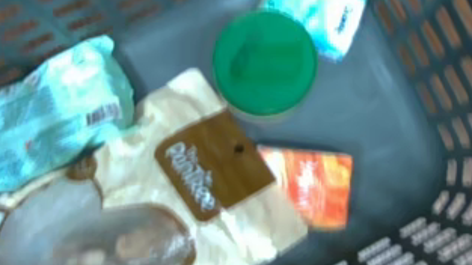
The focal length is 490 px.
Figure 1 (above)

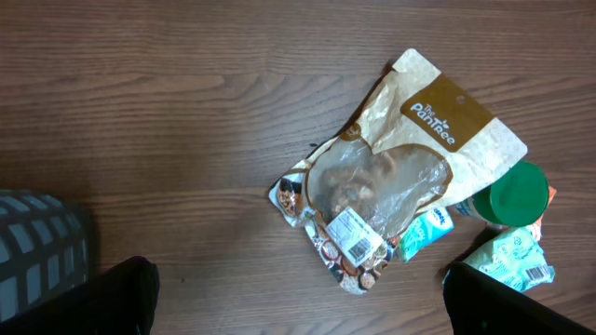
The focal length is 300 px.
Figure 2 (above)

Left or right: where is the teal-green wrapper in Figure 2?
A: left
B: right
B
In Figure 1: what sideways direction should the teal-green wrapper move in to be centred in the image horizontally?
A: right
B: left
A
